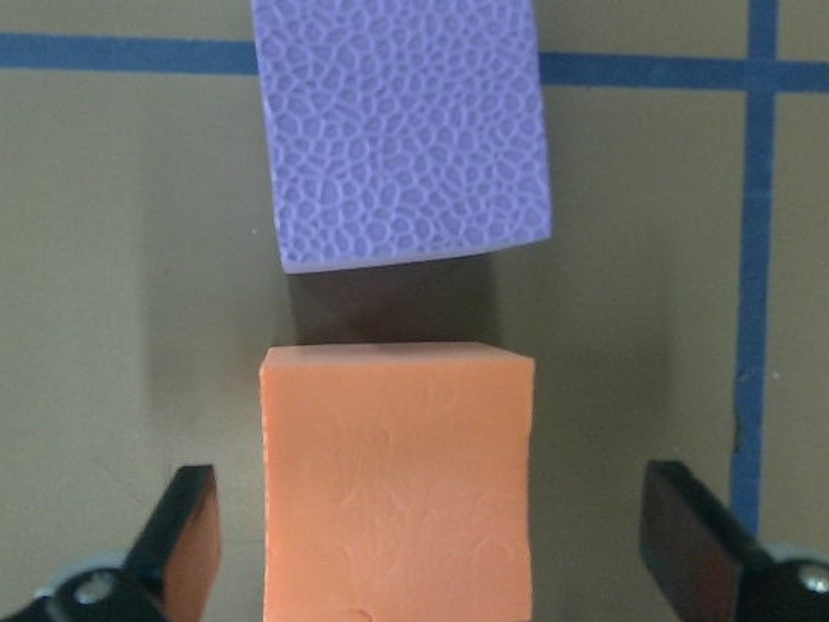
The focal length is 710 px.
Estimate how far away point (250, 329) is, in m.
0.209
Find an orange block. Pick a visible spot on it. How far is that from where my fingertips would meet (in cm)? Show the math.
Where the fingertips would meet: at (429, 479), depth ~ 15.9 cm
Orange block: at (398, 442), depth ~ 15.4 cm
Ahead = object depth - fingertip depth = 15.4 - 15.9 = -0.5 cm
Right of the fingertips ~ -0.7 cm
Down from the fingertips ~ -0.9 cm
Total distance = sqrt(ahead**2 + right**2 + down**2) = sqrt((-0.5)**2 + (-0.7)**2 + (-0.9)**2) = 1.2 cm
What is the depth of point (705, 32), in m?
0.219
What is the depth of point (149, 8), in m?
0.203
